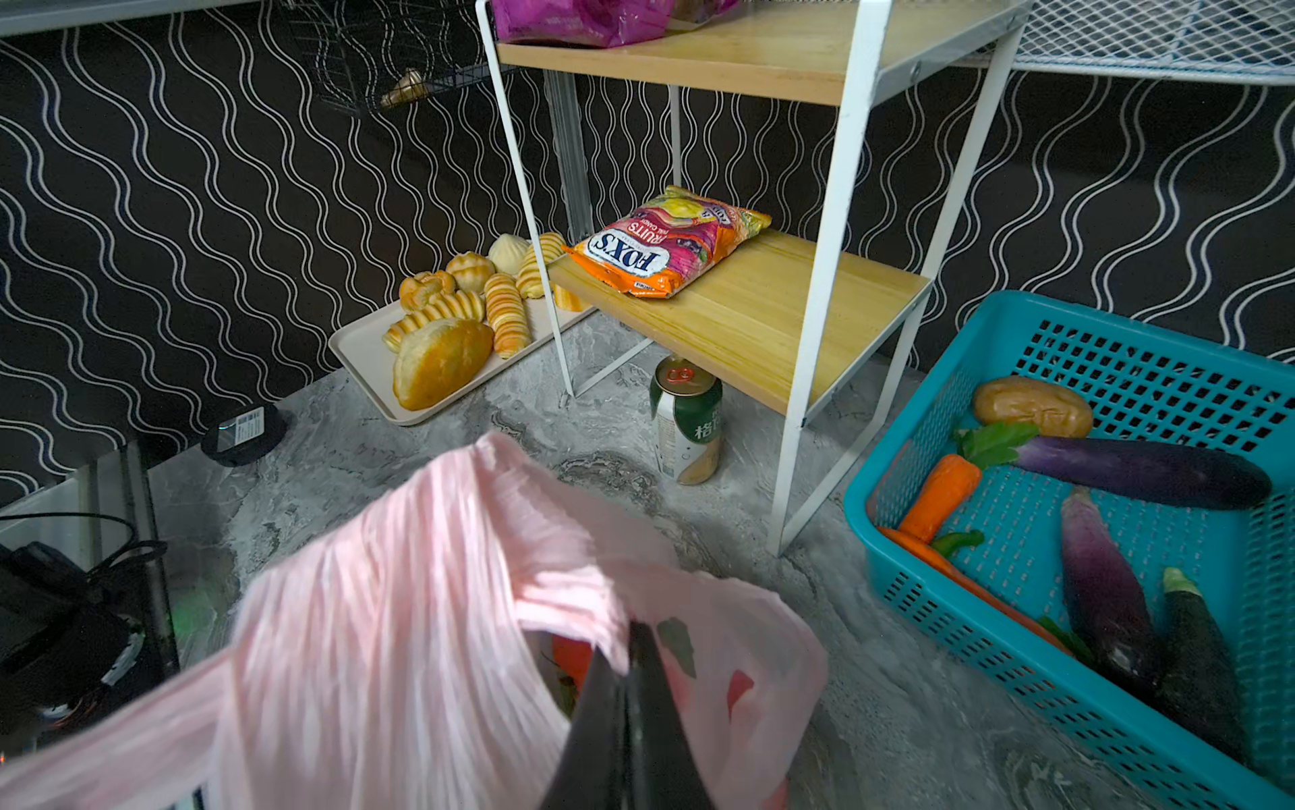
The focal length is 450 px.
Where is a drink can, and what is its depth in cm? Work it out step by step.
Position in the image: (685, 389)
Edge pixels: (653, 420), (720, 420)
Size in pixels = 720 - 653 = 67 px
Real size ~ 5.8 cm
Depth = focal length * real size / size in pixels = 450 * 5.8 / 67 = 39.0 cm
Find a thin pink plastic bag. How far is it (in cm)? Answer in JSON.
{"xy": [371, 696], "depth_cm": 8.6}
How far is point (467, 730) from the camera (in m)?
0.087
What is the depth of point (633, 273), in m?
0.396
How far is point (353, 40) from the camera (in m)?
0.553
